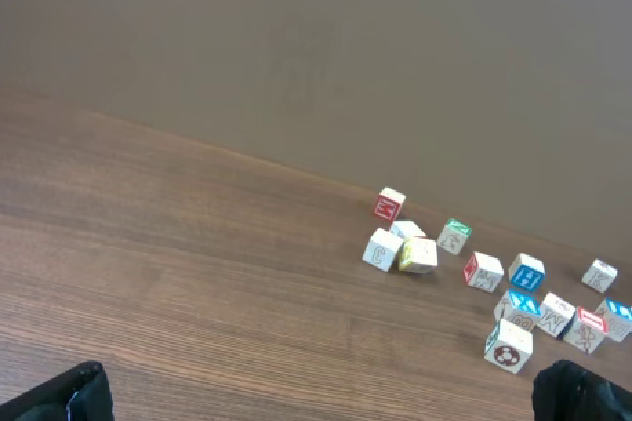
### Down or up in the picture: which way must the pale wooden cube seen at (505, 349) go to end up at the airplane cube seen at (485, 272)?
Up.

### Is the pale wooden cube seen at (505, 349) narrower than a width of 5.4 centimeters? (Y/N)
Y.

